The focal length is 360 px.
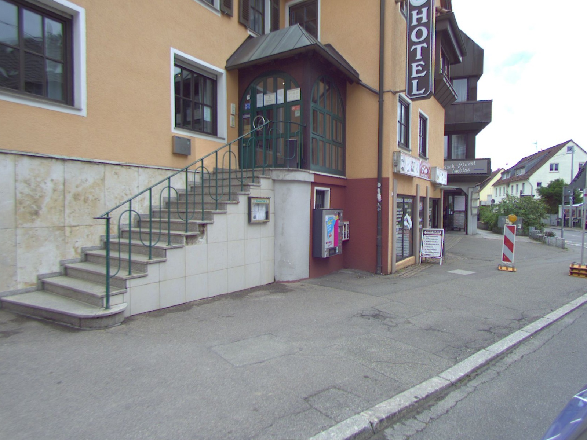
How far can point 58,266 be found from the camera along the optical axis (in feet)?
18.1

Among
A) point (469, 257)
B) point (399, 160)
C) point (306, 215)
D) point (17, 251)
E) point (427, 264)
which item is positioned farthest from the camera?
point (469, 257)

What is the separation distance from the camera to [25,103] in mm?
5080

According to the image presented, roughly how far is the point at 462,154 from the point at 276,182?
15658 millimetres

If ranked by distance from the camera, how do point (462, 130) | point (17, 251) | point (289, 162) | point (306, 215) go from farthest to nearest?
point (462, 130)
point (306, 215)
point (289, 162)
point (17, 251)

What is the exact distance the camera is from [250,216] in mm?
6717

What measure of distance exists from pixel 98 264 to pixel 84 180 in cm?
133

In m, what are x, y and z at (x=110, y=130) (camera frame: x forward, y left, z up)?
(6.08, 3.07, 1.44)

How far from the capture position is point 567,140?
56145mm

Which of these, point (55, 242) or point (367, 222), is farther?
point (367, 222)

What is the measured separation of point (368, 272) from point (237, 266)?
366 centimetres

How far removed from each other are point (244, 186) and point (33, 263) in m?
3.42

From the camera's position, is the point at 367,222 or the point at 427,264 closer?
the point at 367,222

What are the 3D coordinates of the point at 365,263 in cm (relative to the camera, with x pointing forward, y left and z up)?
(917, -181, -106)

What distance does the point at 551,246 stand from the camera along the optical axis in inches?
647

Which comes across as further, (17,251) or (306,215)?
(306,215)

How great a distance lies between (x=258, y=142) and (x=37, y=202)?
14.7 feet

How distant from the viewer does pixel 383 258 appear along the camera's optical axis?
350 inches

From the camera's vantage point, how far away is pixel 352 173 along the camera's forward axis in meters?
9.32

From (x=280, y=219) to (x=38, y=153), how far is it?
162 inches

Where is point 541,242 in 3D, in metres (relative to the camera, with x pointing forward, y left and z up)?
(17.07, -11.63, -1.02)

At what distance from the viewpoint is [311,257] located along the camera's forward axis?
8003 millimetres

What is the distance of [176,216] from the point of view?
6415mm
